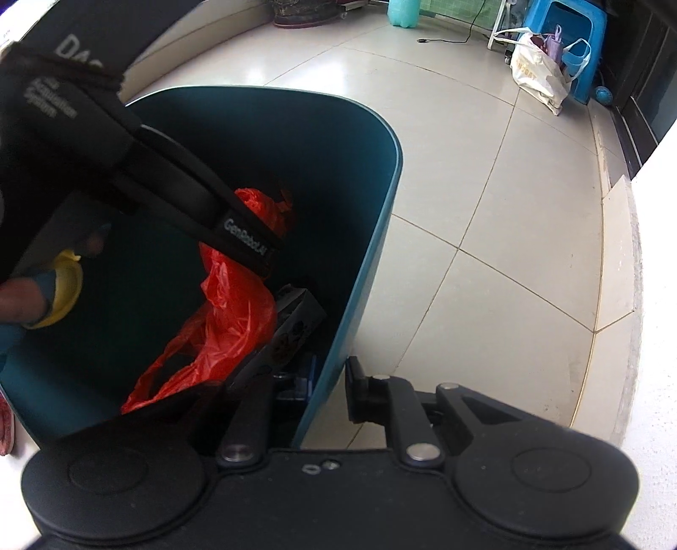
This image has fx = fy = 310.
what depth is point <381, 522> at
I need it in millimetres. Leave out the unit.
38
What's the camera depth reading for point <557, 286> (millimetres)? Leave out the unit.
383
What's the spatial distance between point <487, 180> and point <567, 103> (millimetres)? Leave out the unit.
655
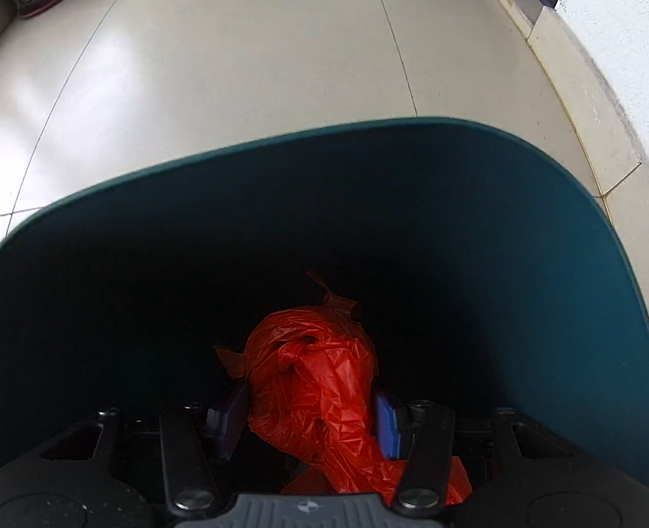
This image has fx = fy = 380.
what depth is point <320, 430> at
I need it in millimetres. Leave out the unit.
129
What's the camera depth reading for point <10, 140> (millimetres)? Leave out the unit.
452
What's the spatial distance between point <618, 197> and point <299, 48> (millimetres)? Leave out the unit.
487
